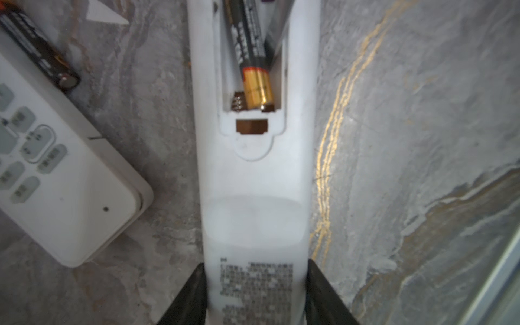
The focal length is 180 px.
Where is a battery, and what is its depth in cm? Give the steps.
Pixel: (241, 15)
Edges: (236, 58), (264, 52)
Span in pixels = sqrt((264 - 236)**2 + (58 - 52)**2) = 29 px
Actual span ~ 1.1 cm
Distance from the camera = focal length * actual span / span in pixels = 180 * 1.1 / 29 = 6.8 cm
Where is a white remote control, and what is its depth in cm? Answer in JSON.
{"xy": [74, 194], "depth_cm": 8.1}
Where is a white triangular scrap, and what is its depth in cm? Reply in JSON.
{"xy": [100, 14], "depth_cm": 8.0}
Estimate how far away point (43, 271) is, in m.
0.111
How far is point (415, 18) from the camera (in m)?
0.077
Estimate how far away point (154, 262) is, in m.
0.107
